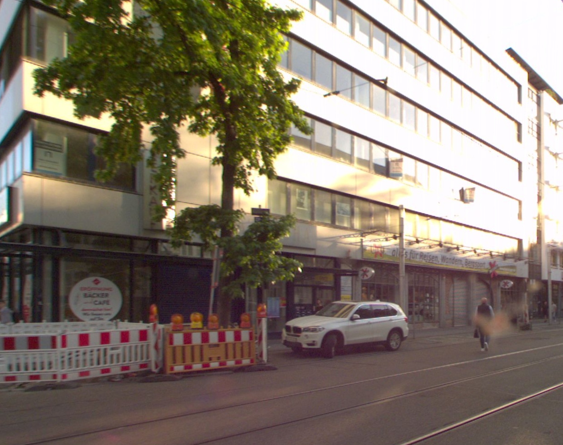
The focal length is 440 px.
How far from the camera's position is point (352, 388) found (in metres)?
8.00

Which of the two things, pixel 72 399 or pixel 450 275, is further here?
pixel 450 275

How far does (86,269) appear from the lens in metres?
28.3

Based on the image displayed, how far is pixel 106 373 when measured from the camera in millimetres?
10038

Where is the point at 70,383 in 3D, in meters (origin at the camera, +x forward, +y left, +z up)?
(9.56, 4.02, -3.19)

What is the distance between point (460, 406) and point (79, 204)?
41.0 feet

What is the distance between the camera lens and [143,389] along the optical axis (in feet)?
31.2

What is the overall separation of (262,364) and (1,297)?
1193 centimetres

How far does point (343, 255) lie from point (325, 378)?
11.3m

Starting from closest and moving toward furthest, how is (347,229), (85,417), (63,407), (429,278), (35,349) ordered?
(85,417), (63,407), (35,349), (347,229), (429,278)

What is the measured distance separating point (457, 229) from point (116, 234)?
66.9 feet

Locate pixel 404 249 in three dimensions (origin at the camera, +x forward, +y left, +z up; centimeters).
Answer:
(1904, -545, -107)

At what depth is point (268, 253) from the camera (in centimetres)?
1181

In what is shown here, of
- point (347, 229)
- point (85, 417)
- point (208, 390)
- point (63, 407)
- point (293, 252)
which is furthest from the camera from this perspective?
point (347, 229)

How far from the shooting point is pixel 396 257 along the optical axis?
22730 millimetres

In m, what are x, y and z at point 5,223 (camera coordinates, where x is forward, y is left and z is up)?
(15.15, 7.60, -0.21)

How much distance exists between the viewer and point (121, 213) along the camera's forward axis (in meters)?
15.4

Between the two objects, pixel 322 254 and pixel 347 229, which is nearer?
pixel 322 254

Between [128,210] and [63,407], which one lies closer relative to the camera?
[63,407]

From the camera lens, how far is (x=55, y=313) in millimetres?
14414

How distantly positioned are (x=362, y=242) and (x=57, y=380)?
48.1 feet

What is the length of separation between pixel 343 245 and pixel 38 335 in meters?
12.3

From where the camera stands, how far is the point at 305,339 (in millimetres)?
13164
